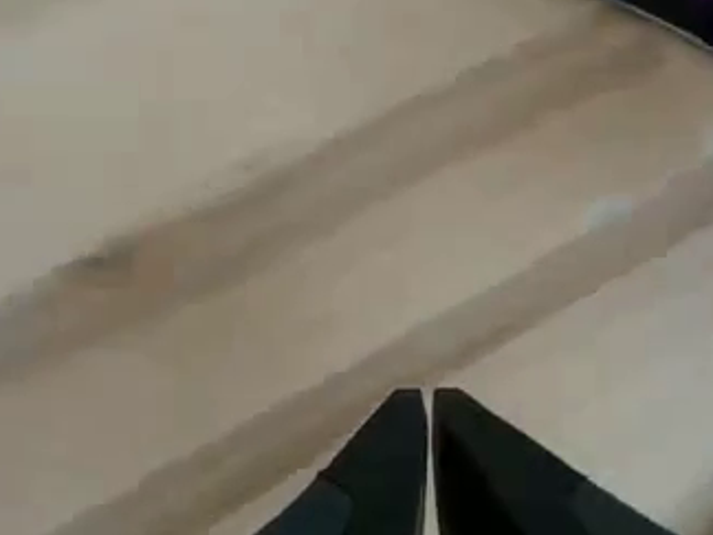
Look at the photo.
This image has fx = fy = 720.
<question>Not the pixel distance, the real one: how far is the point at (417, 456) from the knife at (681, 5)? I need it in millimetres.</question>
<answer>approximately 154 millimetres</answer>
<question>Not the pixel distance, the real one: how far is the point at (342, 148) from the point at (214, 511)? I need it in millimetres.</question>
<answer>approximately 80 millimetres</answer>
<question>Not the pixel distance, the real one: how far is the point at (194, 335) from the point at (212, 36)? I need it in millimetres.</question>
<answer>approximately 62 millimetres</answer>
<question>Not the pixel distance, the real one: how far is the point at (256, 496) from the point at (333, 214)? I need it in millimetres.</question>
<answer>approximately 61 millimetres</answer>
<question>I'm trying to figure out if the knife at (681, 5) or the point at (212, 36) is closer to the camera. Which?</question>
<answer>the point at (212, 36)</answer>
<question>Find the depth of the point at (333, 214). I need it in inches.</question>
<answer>approximately 6 inches</answer>
